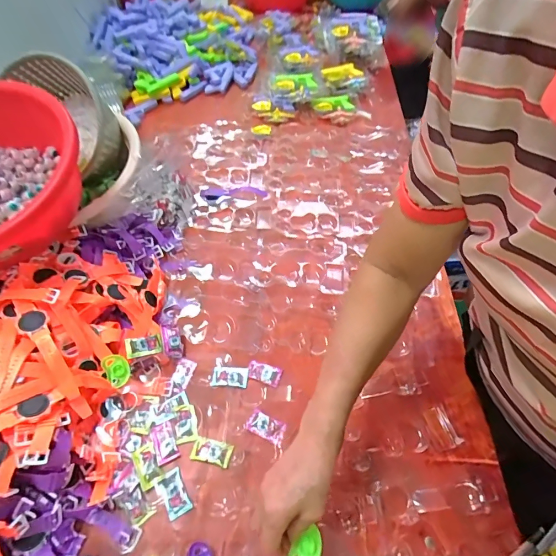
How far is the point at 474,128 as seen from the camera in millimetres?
229

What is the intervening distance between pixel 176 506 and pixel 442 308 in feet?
1.639

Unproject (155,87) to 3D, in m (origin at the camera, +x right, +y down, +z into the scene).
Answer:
(-0.344, -0.536, 1.009)

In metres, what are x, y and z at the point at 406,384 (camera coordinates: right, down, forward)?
(0.190, 0.158, 0.532)

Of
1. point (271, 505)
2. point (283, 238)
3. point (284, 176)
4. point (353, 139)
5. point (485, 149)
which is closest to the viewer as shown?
point (485, 149)

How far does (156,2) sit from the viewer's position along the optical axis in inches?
43.42

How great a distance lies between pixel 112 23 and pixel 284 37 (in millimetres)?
541

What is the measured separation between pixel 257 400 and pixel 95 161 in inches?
19.96

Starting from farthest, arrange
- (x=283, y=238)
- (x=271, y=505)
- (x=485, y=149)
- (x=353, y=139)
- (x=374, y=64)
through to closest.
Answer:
(x=374, y=64), (x=353, y=139), (x=283, y=238), (x=271, y=505), (x=485, y=149)

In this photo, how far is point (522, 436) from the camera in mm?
386

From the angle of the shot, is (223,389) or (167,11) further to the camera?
(167,11)

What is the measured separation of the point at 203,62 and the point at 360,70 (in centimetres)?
47.6

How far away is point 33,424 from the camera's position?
1.374ft

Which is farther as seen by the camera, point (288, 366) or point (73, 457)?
point (288, 366)

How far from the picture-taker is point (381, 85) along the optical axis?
45.67 inches

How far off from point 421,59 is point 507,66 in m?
1.409

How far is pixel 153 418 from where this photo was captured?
1.691ft

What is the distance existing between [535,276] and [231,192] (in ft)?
2.110

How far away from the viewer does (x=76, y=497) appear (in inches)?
17.33

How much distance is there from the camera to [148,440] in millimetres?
499

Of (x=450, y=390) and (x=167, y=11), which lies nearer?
(x=450, y=390)

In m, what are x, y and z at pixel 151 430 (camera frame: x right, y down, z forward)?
(-0.179, 0.216, 0.508)

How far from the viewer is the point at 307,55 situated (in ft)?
3.554
